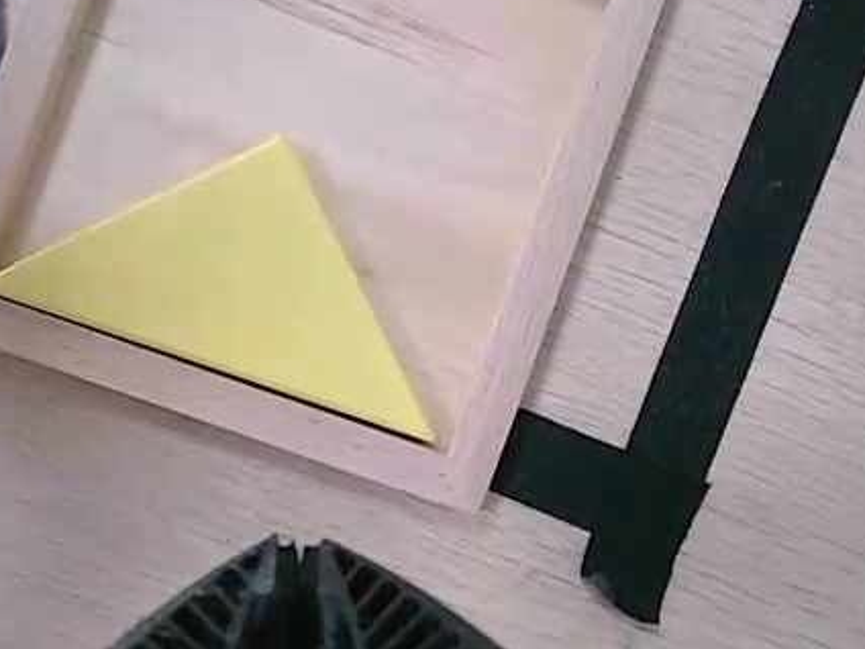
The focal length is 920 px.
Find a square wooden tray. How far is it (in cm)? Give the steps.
Location: (547, 292)
Edge pixels: (9, 46), (577, 244)
Apparent size = sqrt((577 - 9)**2 + (244 - 46)**2) = 602 px
Actual size ~ 12.1 cm
Distance from the camera = focal length * actual size / apparent size = 920 * 12.1 / 602 = 18.5 cm
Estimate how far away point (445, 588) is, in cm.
19.8
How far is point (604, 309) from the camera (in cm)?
19.7
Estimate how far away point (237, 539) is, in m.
0.196
